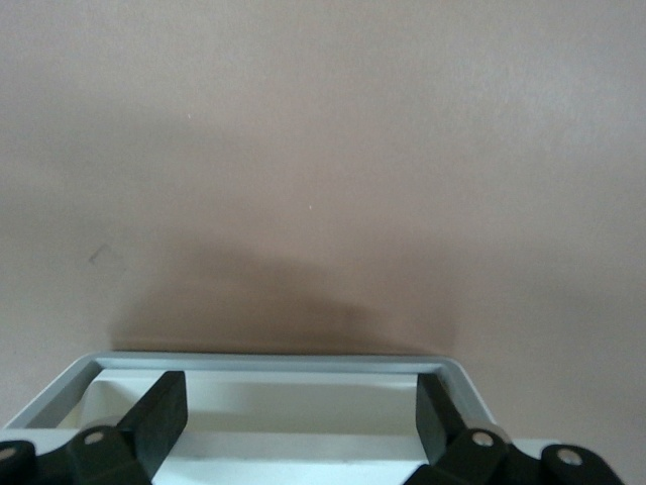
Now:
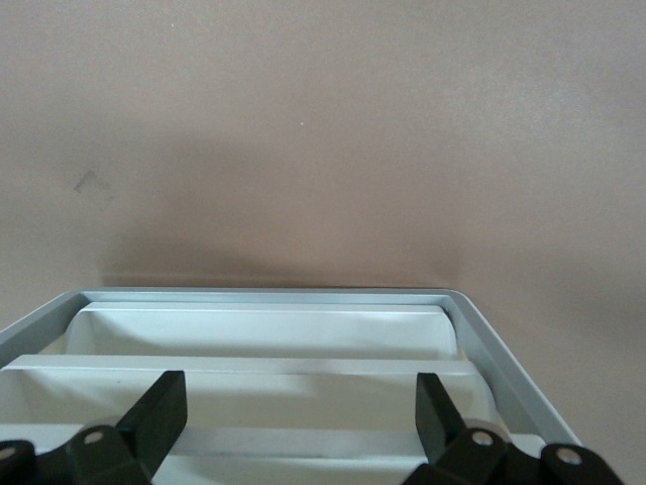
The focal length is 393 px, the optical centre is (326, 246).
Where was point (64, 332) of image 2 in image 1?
[77, 404]
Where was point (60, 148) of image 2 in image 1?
[75, 222]
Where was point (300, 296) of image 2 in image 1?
[305, 364]
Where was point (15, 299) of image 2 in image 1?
[26, 360]
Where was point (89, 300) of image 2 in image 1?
[101, 367]
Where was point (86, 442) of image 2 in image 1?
on the gripper
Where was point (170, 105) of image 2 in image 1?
[183, 187]
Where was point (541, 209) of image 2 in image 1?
[531, 286]
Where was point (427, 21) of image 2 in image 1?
[428, 119]
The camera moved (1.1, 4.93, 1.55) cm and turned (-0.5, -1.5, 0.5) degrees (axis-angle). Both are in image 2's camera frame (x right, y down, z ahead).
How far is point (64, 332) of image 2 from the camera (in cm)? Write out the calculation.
Same point in image 1: (77, 404)
Lens distortion: small
With the camera's turn undone = (77, 404) rotated by (0.5, 1.5, -0.5) degrees = (93, 400)
Disparity in y = 400 − 332 = 68 px
Pixels from centre = 400 − 246 = 154 px
Depth = (focal length × move down − pixels from centre × move ahead) / disparity = (393 × 4.93 − 154 × 1.55) / 68 = (1937.49 − 238.7) / 68 = 1698.79 / 68 = 25.0 cm
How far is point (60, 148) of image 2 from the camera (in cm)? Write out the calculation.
Same point in image 1: (75, 222)
Lens distortion: small
With the camera's turn undone = (75, 222) rotated by (0.5, 1.5, -0.5) degrees = (89, 221)
Disparity in y = 221 − 148 = 73 px
Pixels from centre = 221 − 246 = -25 px
Depth = (focal length × move down − pixels from centre × move ahead) / disparity = (393 × 4.93 − (-25) × 1.55) / 73 = (1937.49 − (-38.75)) / 73 = 1976.24 / 73 = 27.1 cm
